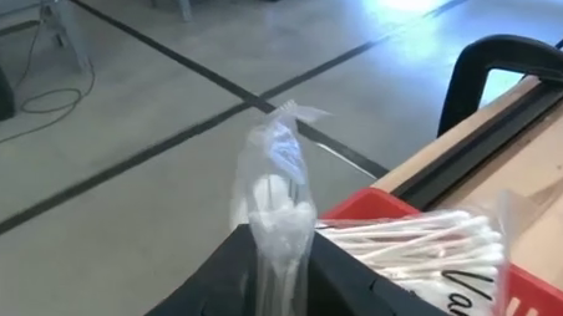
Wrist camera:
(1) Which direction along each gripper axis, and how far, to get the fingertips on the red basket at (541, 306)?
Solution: Right by 0.110 metres, down by 0.051 metres, forward by 0.035 metres.
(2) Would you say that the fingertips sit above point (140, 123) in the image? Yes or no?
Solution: No.
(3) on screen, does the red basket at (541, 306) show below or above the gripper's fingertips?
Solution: Below.
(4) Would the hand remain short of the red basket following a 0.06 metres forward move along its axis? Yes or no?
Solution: No.
